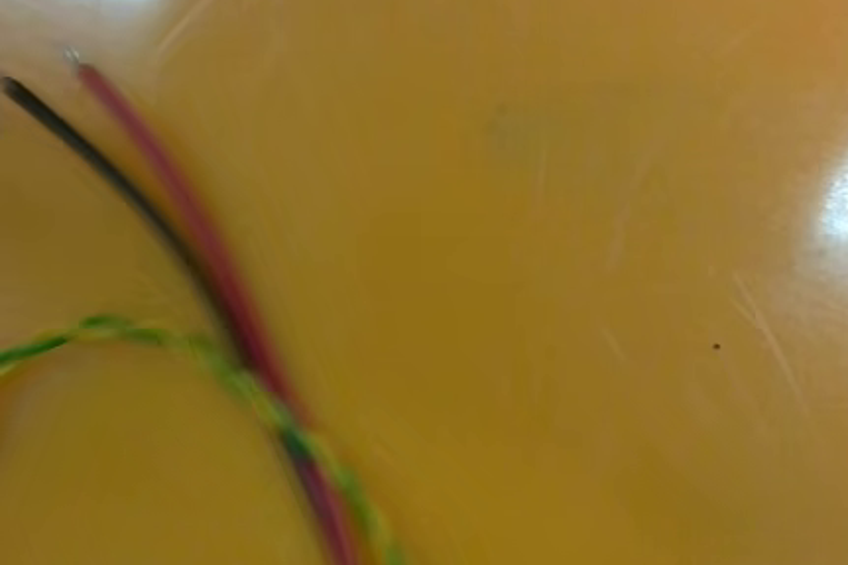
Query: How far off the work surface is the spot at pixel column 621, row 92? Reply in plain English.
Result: Relative to the work surface, the height of the spot at pixel column 621, row 92 is 0.0 centimetres.
